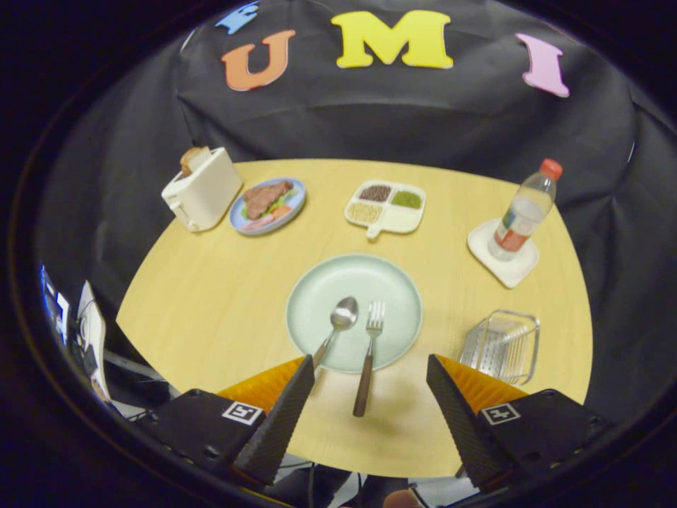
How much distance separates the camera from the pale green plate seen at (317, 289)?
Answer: ~14 inches
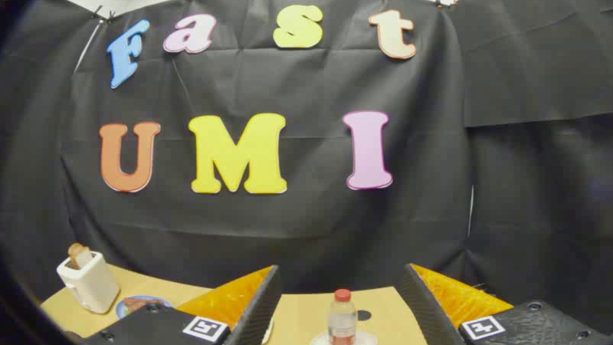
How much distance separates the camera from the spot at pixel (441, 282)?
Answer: ~4 inches
